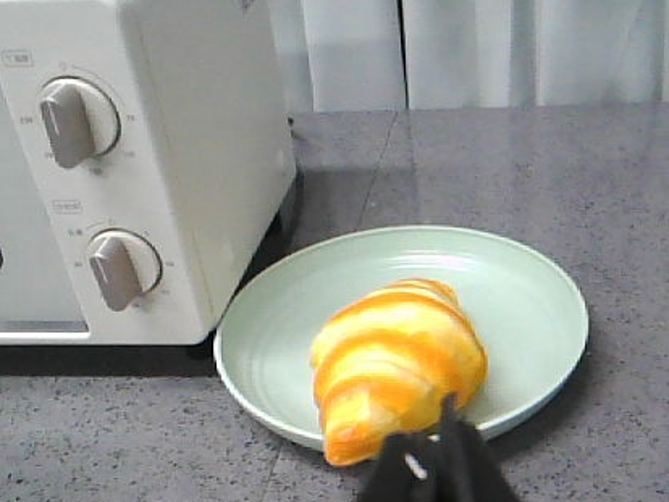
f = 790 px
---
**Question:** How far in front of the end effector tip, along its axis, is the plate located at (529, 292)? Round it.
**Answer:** Around 0.33 metres to go.

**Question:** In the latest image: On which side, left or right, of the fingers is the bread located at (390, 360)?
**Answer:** Should be left.

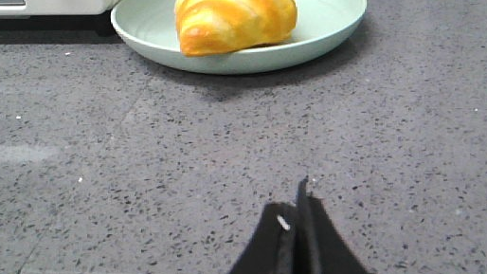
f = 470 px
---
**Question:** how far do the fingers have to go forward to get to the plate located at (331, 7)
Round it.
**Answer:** Roughly 0.31 metres ahead of the tips.

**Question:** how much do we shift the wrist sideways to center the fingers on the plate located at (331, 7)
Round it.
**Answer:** It comes to 0.03 metres right.

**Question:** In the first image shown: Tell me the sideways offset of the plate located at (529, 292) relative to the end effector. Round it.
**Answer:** 0.06 metres right or so.

